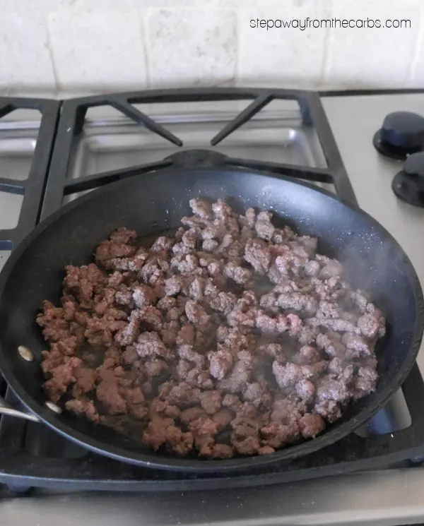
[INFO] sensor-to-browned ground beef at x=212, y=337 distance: 25 inches
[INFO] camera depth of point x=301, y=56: 32 inches
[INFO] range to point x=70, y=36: 31 inches
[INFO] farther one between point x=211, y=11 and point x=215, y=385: Point x=211, y=11
